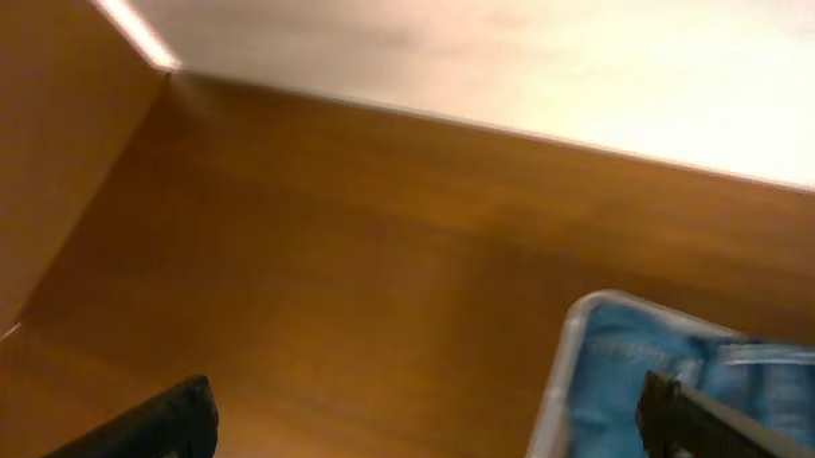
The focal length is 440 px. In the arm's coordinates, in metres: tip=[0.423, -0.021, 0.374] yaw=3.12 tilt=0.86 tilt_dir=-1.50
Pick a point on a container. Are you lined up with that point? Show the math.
Container: at (551, 435)
Going straight down, the gripper lands at: (467, 422)
Gap right in the picture ≈ 0.063 m
Gap up in the picture ≈ -0.010 m
Picture right, in the arm's axes = (cos(yaw), sin(yaw)) = (cos(3.12), sin(3.12)) = (-1.000, 0.022)
Picture up, in the arm's axes = (-sin(yaw), cos(yaw)) = (-0.022, -1.000)
Move = gap right * picture right + gap up * picture up = 0.063 * (-1.000, 0.022) + (-0.010) * (-0.022, -1.000) = (-0.063, 0.011) m
Goal = tip + move = (0.423, -0.021) + (-0.063, 0.011) = (0.360, -0.010) m
Length of the move = sqrt((-0.063)^2 + 0.011^2) = 0.064 m
Lined up (within 0.02 m)? 0.064 >= 0.02, so no
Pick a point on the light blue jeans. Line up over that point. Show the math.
Light blue jeans: at (788, 383)
Going straight down, the gripper lands at: (467, 422)
Gap right in the picture ≈ 0.216 m
Gap up in the picture ≈ 0.023 m
Picture right, in the arm's axes = (cos(yaw), sin(yaw)) = (cos(3.12), sin(3.12)) = (-1.000, 0.022)
Picture up, in the arm's axes = (-sin(yaw), cos(yaw)) = (-0.022, -1.000)
Move = gap right * picture right + gap up * picture up = 0.216 * (-1.000, 0.022) + 0.023 * (-0.022, -1.000) = (-0.217, -0.018) m
Goal = tip + move = (0.423, -0.021) + (-0.217, -0.018) = (0.206, -0.039) m
Length of the move = sqrt((-0.217)^2 + (-0.018)^2) = 0.218 m
Lined up already (within 0.02 m)? 0.218 >= 0.02, so no
